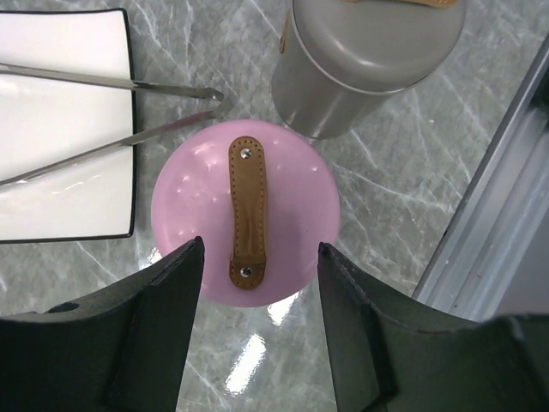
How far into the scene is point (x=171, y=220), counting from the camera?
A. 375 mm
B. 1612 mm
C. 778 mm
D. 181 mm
D.
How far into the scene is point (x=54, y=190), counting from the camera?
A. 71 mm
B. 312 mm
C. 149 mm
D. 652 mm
B.
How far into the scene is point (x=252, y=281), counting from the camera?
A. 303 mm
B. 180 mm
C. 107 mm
B.
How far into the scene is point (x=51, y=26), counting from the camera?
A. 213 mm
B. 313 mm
B.
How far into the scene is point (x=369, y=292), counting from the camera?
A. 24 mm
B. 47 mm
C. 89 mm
C.
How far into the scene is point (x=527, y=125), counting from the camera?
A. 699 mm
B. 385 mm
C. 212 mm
B.
